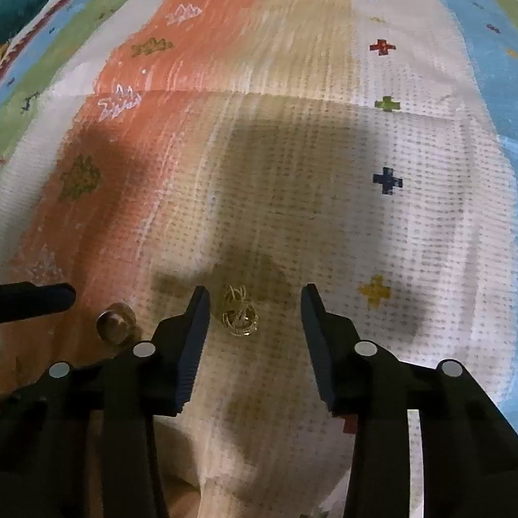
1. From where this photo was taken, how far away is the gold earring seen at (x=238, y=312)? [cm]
13.0 cm from the camera.
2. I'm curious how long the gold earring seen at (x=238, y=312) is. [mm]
Probably 23 mm.
